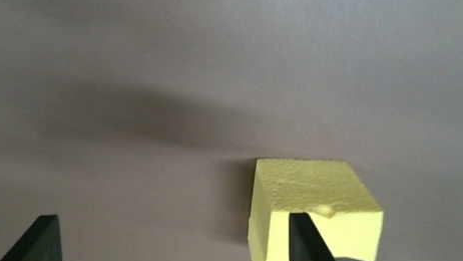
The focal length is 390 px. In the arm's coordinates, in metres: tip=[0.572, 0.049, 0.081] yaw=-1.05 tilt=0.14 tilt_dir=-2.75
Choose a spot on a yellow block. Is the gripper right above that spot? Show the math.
Yellow block: pixel (324, 190)
Spot straight below the gripper: (184, 138)
Offset right in the picture ≈ 0.080 m
Offset up in the picture ≈ -0.018 m
Picture right, in the arm's axes = (cos(yaw), sin(yaw)) = (cos(-1.05), sin(-1.05)) = (0.498, -0.867)
Picture up, in the arm's axes = (-sin(yaw), cos(yaw)) = (0.867, 0.498)
Move = offset right × picture right + offset up × picture up = 0.080 × (0.498, -0.867) + (-0.018) × (0.867, 0.498) = (0.024, -0.078) m
Target = tip + move = (0.572, 0.049) + (0.024, -0.078) = (0.596, -0.029) m
Length of the move = √(0.024² + (-0.078)²) = 0.082 m
Lined up (within 0.02 m)? 0.082 ≥ 0.02, so no
